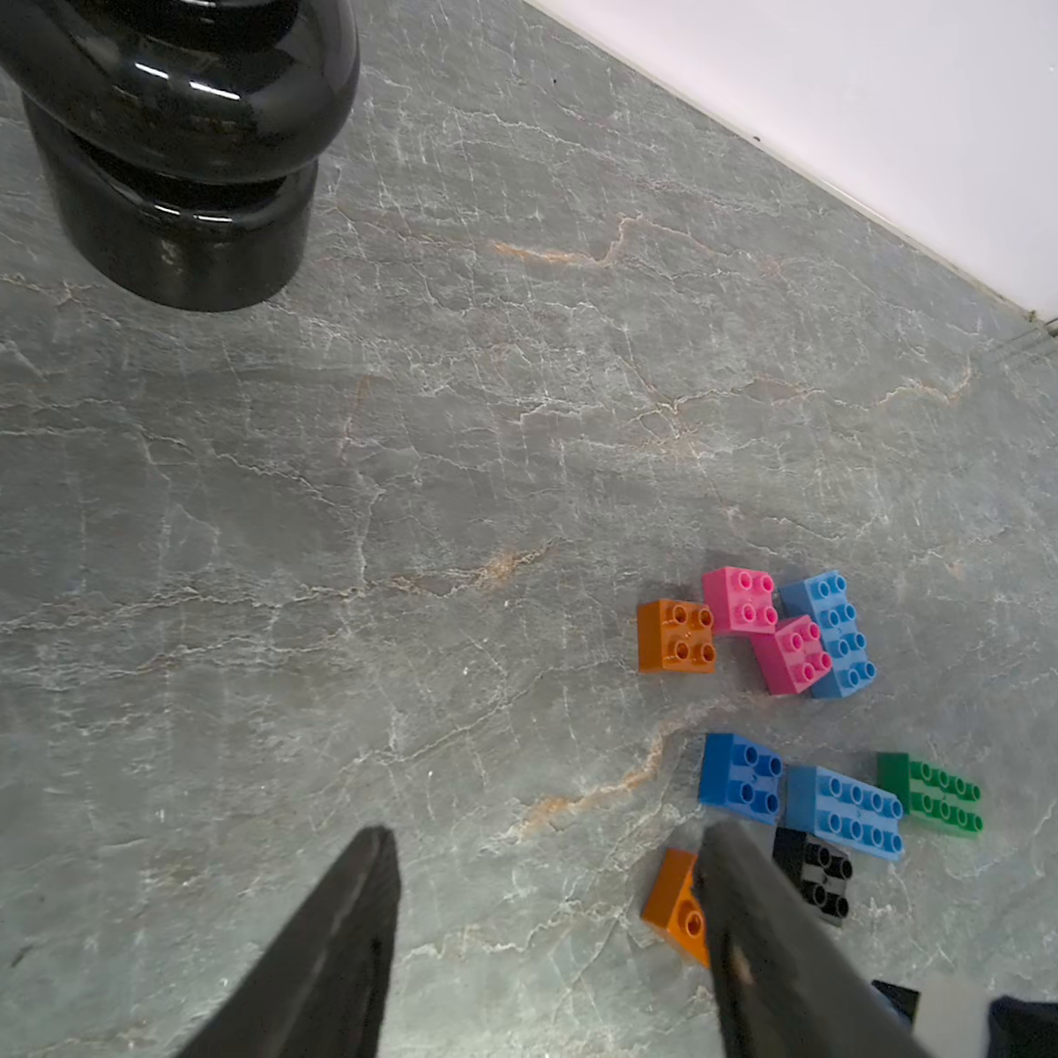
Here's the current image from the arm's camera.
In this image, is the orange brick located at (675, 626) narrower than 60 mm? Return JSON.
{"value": true}

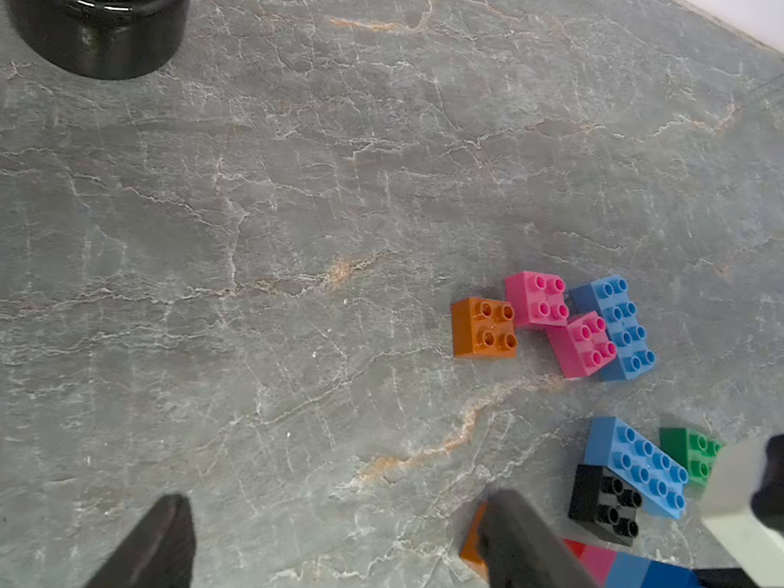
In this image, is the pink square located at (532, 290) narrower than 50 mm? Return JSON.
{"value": true}

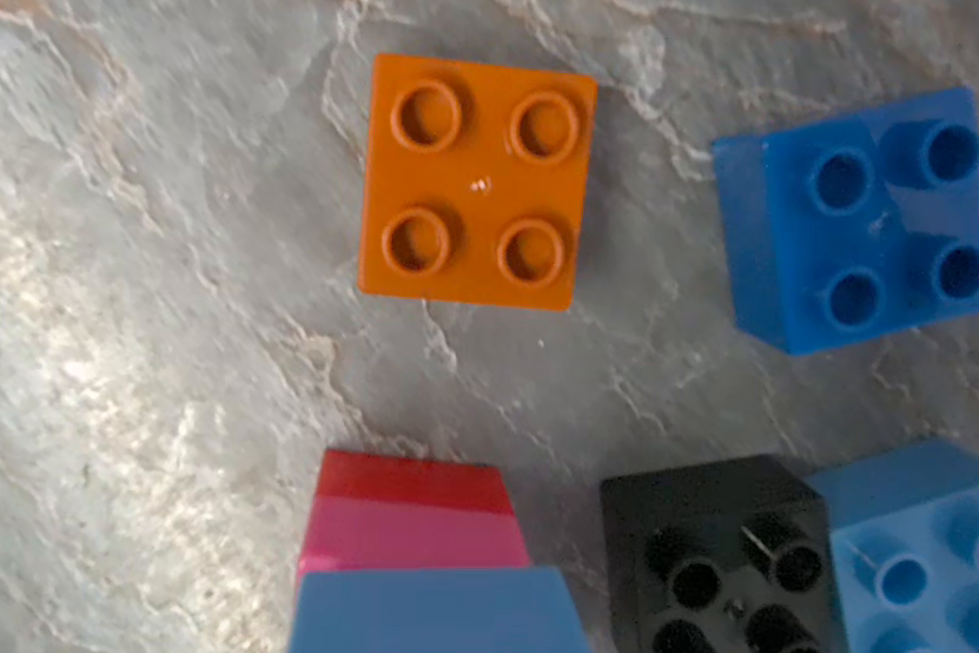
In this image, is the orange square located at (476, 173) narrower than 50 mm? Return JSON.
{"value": true}

